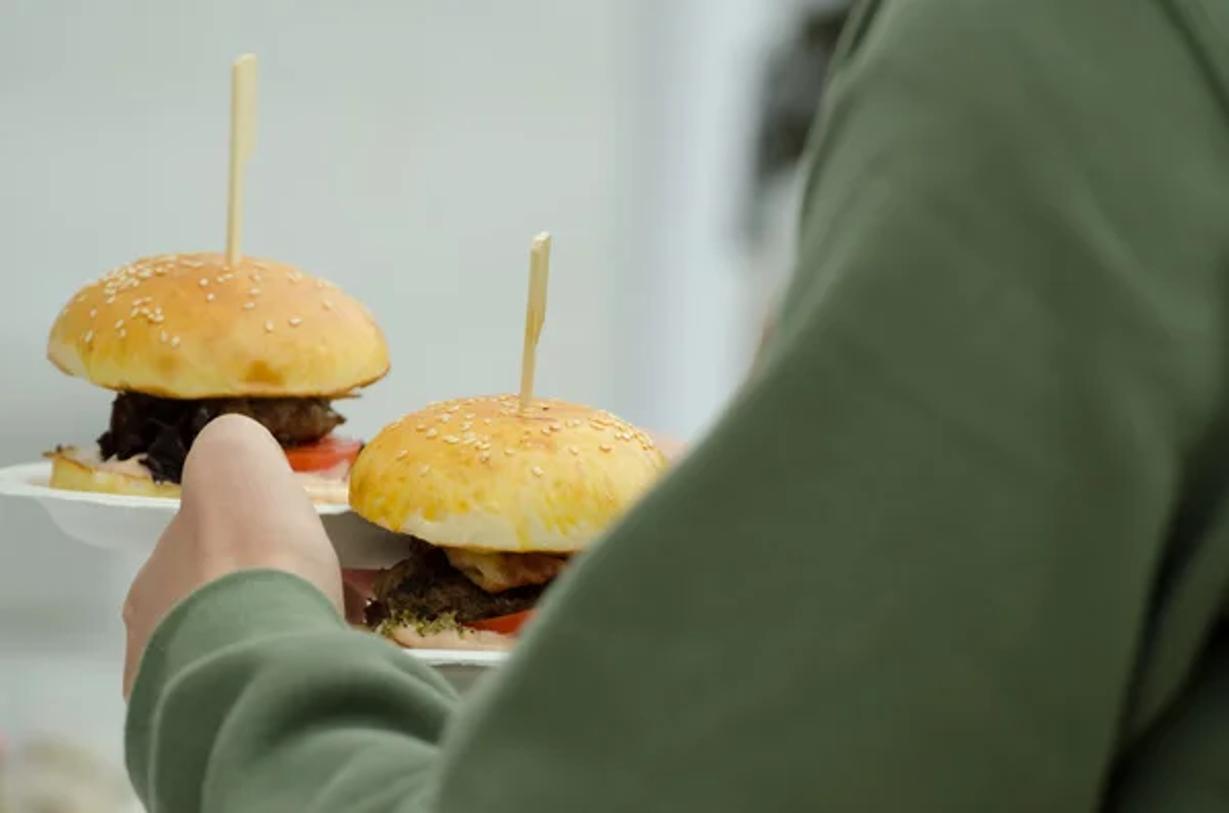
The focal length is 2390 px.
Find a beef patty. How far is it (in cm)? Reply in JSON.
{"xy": [191, 418], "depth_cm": 83.1}
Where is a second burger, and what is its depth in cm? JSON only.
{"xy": [490, 510], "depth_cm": 72.8}
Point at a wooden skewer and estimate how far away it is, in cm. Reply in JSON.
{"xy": [240, 150], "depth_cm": 73.5}
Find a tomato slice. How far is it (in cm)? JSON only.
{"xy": [324, 453], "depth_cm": 84.2}
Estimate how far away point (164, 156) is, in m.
1.00
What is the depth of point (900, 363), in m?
0.38
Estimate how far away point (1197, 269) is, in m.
0.38
